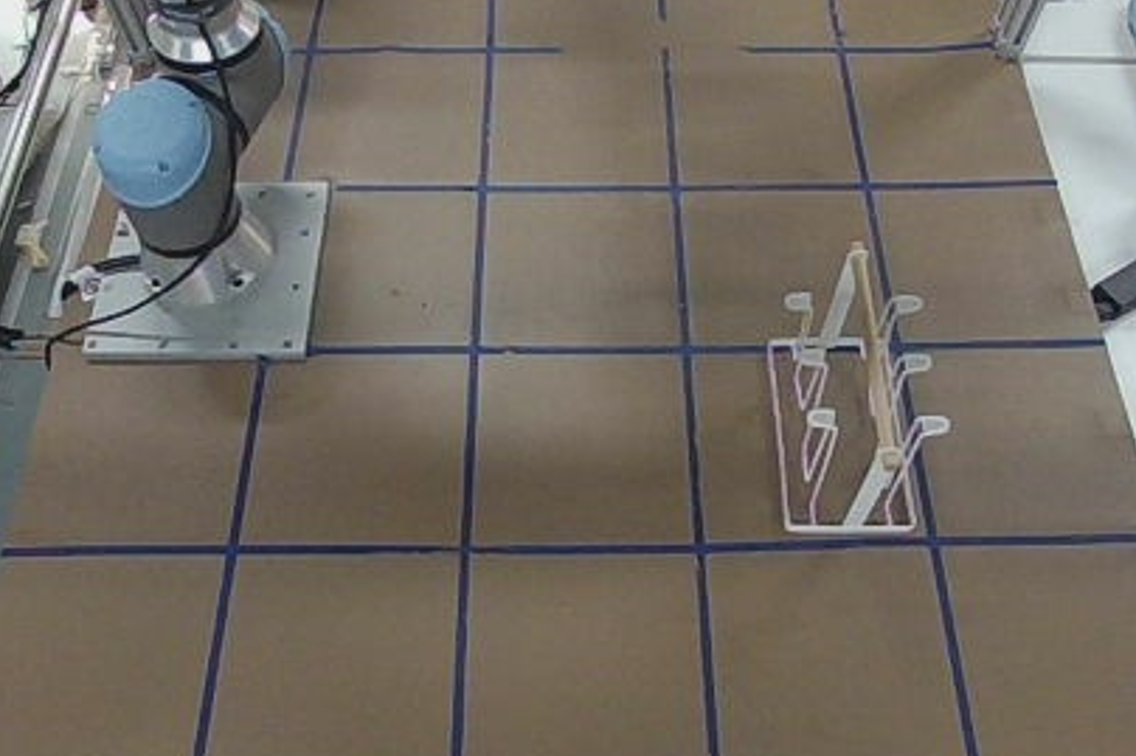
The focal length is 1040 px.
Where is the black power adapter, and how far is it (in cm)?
(1120, 290), 128.5 cm
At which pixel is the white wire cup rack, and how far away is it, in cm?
(844, 448), 111.6 cm
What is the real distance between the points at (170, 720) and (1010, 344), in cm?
97.3
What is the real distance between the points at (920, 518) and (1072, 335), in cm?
30.8
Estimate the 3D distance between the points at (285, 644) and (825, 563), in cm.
54.4
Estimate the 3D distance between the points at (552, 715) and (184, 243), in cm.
62.0
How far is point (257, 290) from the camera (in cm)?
119.7
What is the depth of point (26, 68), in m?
2.33
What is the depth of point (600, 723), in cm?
97.8
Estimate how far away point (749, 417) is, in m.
1.14
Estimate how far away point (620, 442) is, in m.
1.12
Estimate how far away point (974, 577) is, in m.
1.04
